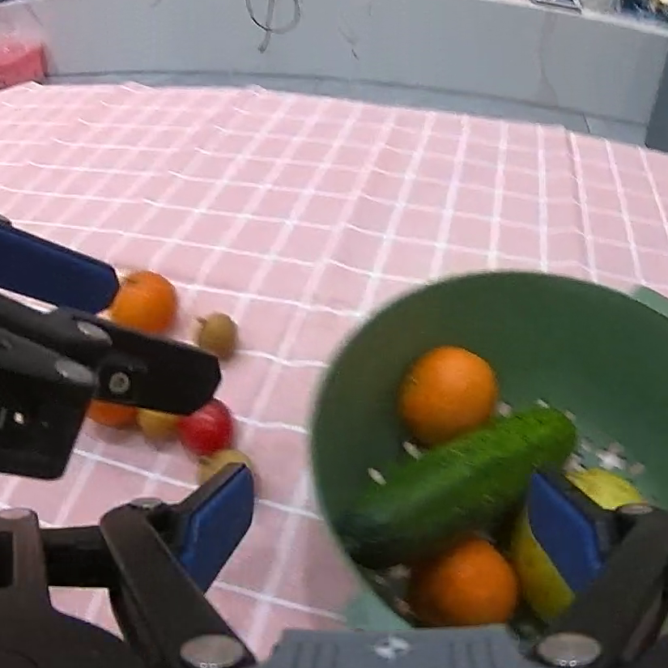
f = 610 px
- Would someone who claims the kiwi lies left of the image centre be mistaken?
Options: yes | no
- no
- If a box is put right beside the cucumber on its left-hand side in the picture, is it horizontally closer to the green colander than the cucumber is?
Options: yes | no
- no
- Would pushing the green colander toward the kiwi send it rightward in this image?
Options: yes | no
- no
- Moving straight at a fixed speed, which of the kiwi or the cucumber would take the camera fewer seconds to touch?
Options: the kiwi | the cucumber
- the cucumber
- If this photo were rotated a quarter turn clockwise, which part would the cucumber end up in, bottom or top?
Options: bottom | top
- bottom
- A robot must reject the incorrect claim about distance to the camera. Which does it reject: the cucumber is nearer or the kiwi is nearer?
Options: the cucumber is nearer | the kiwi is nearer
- the kiwi is nearer
